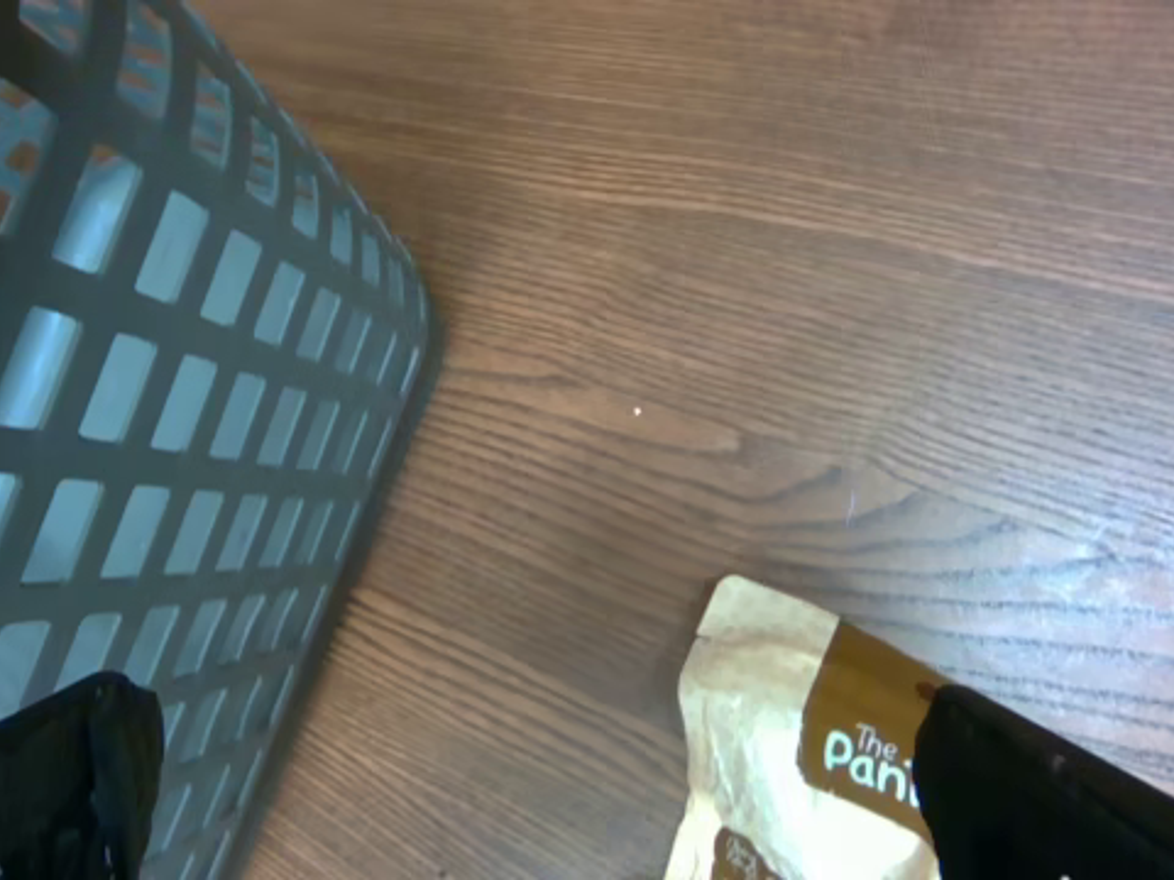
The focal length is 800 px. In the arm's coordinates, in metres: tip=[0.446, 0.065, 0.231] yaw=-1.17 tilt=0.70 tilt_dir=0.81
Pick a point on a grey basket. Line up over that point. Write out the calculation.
Grey basket: at (91, 328)
Where the gripper would land: (709, 632)
Gap right in the picture: about -0.113 m
Gap up in the picture: about 0.071 m
Picture right, in the arm's axes = (cos(yaw), sin(yaw)) = (cos(-1.17), sin(-1.17)) = (0.390, -0.921)
Picture up, in the arm's axes = (-sin(yaw), cos(yaw)) = (0.921, 0.390)
Move = gap right * picture right + gap up * picture up = -0.113 * (0.390, -0.921) + 0.071 * (0.921, 0.390) = (0.021, 0.132) m
Goal = tip + move = (0.446, 0.065) + (0.021, 0.132) = (0.467, 0.197) m
Distance to move = sqrt(0.021^2 + 0.132^2) = 0.134 m
Already lined up (within 0.02 m)? 0.134 >= 0.02, so no
